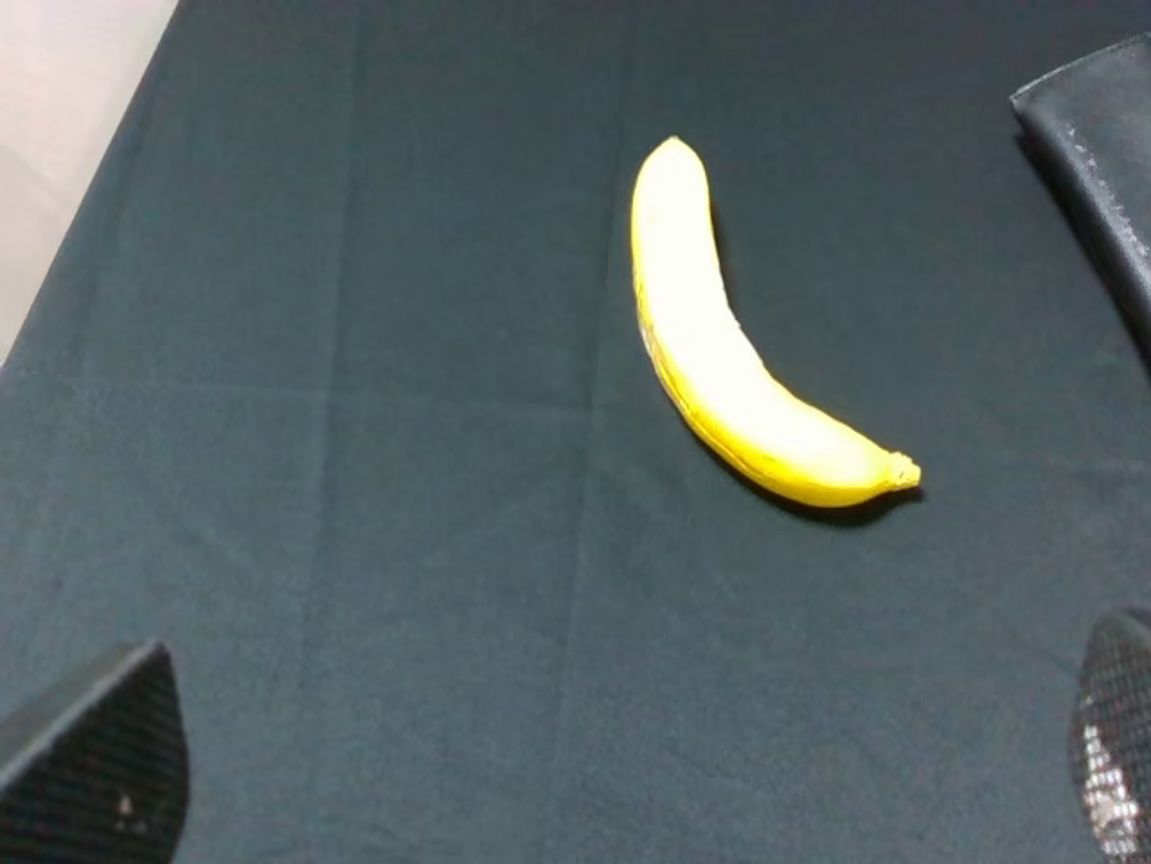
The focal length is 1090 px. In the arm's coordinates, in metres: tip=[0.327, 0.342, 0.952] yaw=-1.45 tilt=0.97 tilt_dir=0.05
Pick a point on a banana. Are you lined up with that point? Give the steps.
Banana: at (722, 360)
Spot straight below the gripper: below the picture
Error right in the picture ≈ 0.066 m
Error up in the picture ≈ 0.188 m
Picture right, in the arm's axes = (cos(yaw), sin(yaw)) = (cos(-1.45), sin(-1.45)) = (0.121, -0.993)
Picture up, in the arm's axes = (-sin(yaw), cos(yaw)) = (0.993, 0.121)
Move = error right × picture right + error up × picture up = 0.066 × (0.121, -0.993) + 0.188 × (0.993, 0.121) = (0.195, -0.043) m
Target = tip + move = (0.327, 0.342) + (0.195, -0.043) = (0.522, 0.299) m
Length of the move = √(0.195² + (-0.043)²) = 0.200 m
Lined up (within 0.02 m)? 0.200 ≥ 0.02, so no
